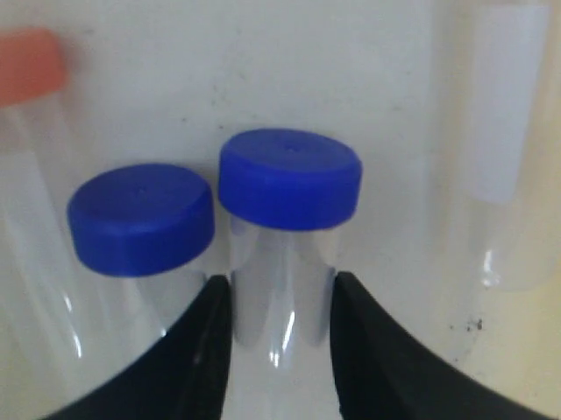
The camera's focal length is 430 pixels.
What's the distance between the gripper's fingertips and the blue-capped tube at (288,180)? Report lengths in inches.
The straight-line distance between the gripper tips and the blue-capped tube at (288,180) is 1.9 inches.

